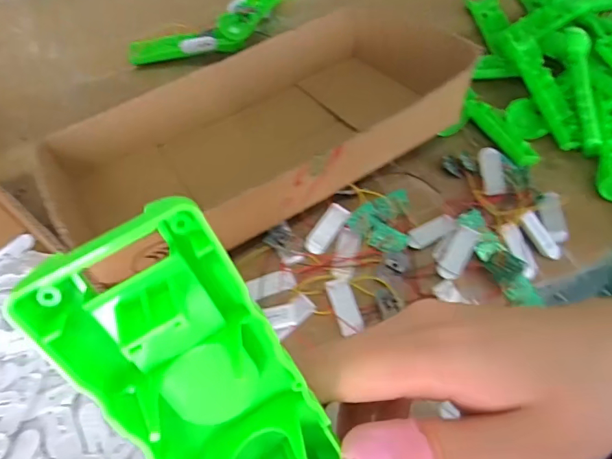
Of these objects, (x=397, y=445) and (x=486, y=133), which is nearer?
(x=397, y=445)

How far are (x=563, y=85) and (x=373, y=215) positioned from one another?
305 mm

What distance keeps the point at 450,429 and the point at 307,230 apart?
1.173 feet

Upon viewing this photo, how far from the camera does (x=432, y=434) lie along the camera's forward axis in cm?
12.7

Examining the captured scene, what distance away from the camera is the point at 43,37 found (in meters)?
0.71

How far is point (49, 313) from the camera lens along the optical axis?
0.326ft

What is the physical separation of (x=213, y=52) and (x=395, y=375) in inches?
24.63

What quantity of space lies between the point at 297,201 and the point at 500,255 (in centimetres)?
20.5

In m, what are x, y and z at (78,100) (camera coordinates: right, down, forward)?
(-0.317, -0.180, 0.649)

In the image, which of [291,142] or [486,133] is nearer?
[486,133]

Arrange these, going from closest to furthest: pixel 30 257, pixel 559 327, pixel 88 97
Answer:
1. pixel 559 327
2. pixel 30 257
3. pixel 88 97

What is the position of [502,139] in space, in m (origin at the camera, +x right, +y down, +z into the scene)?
(0.232, -0.106, 0.524)

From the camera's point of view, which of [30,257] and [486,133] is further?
[486,133]

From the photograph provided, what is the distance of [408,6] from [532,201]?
42.6 cm

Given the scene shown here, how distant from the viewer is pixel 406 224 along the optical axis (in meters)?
0.47

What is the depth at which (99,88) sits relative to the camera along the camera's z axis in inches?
26.14

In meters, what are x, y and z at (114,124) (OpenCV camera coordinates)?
(-0.220, -0.121, 0.532)

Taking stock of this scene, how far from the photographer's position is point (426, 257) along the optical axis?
457mm

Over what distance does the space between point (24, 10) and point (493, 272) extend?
820 mm

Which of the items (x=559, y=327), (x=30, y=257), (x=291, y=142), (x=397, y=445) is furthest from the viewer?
(x=291, y=142)

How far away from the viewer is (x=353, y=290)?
444mm

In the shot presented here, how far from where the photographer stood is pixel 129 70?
68.1cm

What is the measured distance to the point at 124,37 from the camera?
71.4 cm
